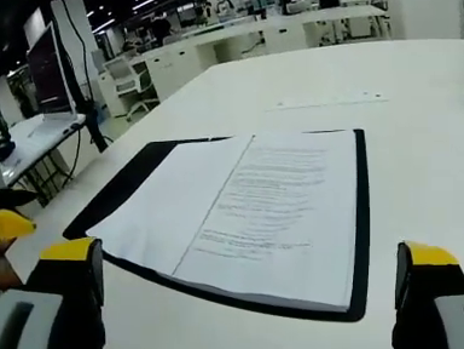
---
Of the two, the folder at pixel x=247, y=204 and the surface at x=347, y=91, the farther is the surface at x=347, y=91.
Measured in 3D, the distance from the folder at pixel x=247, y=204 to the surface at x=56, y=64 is fifty-three centimetres.
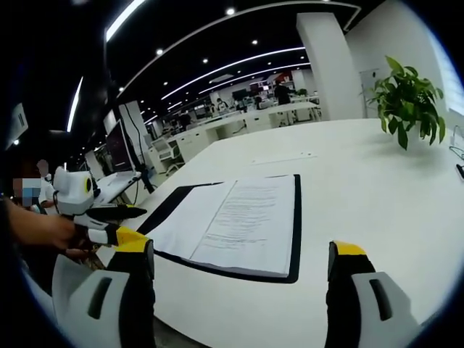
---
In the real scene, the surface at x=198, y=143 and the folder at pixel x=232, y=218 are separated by two hundred sixty-one centimetres, point to point.
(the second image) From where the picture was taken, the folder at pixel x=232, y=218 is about thirty-four centimetres away.
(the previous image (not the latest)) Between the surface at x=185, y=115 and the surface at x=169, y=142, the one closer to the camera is the surface at x=169, y=142.
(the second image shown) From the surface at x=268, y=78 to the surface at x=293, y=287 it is seven hundred four centimetres.
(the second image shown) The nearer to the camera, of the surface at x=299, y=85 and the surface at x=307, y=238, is the surface at x=307, y=238.
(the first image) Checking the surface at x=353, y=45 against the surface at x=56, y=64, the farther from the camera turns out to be the surface at x=353, y=45.
